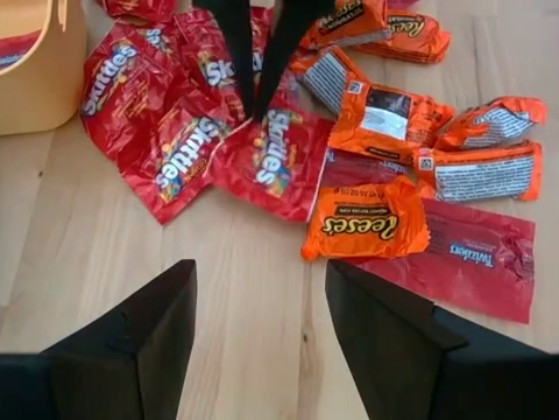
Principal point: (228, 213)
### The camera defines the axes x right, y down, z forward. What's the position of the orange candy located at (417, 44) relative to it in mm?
(137, -122, 271)

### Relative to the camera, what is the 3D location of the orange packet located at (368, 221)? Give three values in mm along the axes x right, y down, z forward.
(85, 4, 228)

